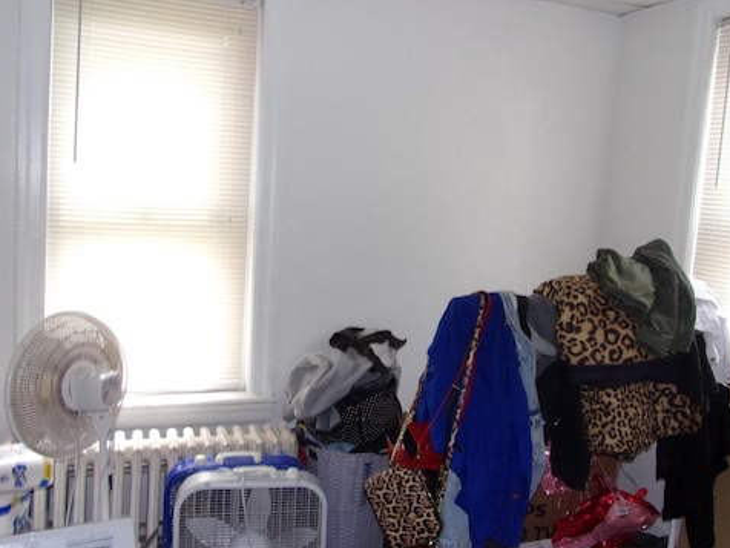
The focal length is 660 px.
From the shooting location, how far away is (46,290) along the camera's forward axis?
2607mm

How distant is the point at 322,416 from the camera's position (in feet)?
8.80

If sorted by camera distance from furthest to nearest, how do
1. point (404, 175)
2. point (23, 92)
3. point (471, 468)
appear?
1. point (404, 175)
2. point (23, 92)
3. point (471, 468)

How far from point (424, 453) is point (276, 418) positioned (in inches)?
44.4

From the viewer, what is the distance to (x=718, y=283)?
109 inches

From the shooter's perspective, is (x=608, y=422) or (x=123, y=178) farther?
(x=123, y=178)

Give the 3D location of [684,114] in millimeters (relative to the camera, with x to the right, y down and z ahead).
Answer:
(1454, -725, 2885)

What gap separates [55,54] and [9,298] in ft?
3.03

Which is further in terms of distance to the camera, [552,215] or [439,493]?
[552,215]

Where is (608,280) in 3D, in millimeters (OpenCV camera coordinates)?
(731, 19, 1933)

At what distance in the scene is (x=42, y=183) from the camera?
2.49 meters

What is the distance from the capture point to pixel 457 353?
6.29 feet

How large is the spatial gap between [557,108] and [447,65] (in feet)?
2.15

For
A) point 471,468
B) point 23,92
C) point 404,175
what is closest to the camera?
point 471,468

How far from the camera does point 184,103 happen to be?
267 cm

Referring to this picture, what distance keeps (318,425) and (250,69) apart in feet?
4.89

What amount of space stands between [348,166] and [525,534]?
174cm

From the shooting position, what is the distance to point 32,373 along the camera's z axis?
184 centimetres

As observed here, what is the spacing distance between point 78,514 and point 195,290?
3.19ft

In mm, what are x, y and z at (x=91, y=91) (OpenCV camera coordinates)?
(-1043, -699, 2556)

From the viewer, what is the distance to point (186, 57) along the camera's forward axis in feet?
8.69

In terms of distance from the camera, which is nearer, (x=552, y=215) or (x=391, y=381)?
(x=391, y=381)

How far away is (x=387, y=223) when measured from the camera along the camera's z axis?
2974 millimetres
